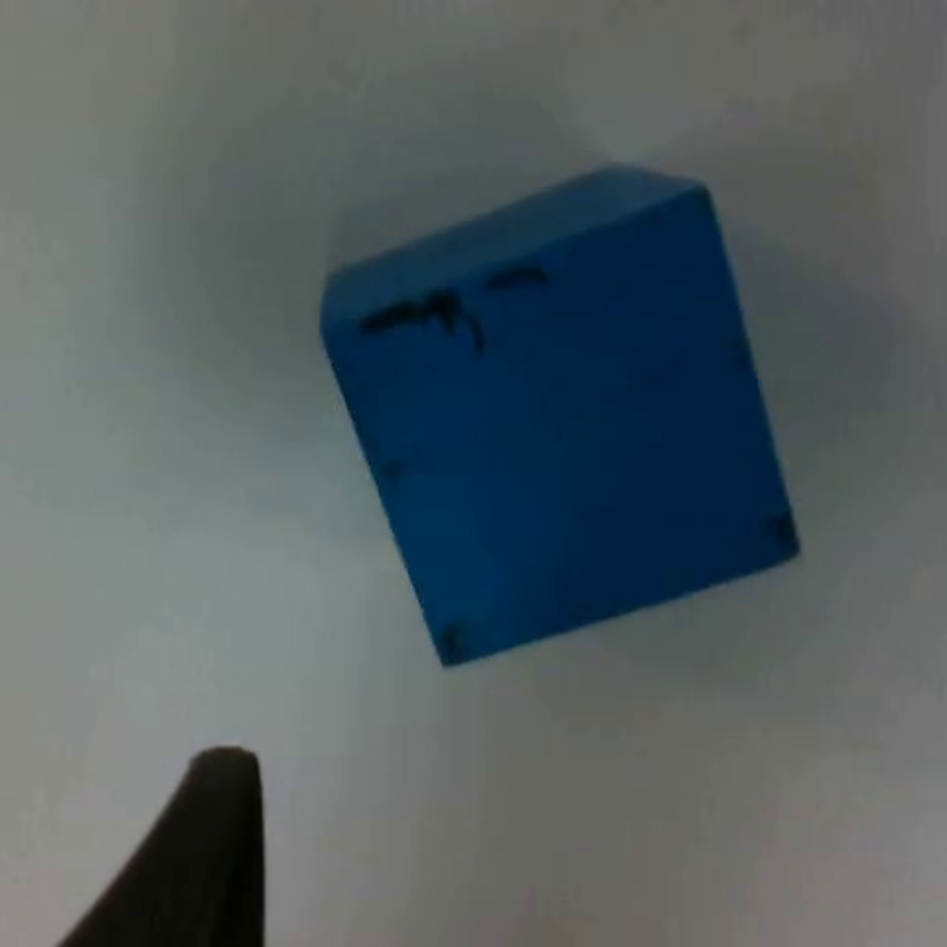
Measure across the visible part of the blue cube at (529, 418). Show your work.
True size ≈ 4.9 cm
Endpoints: (370, 471), (751, 347)
Size in pixels = √((751 - 370)² + (471 - 347)²) = 401 px
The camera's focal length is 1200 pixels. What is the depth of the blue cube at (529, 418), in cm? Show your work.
Depth = focal length · true size / size in pixels = 1200 · 4.9 / 401 = 14.7 cm
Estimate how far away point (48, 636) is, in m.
0.218
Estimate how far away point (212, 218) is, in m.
0.194
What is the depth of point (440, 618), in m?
0.162
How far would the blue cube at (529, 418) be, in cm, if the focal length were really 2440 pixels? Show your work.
Depth = focal length · true size / size in pixels = 2440 · 4.9 / 401 = 29.8 cm
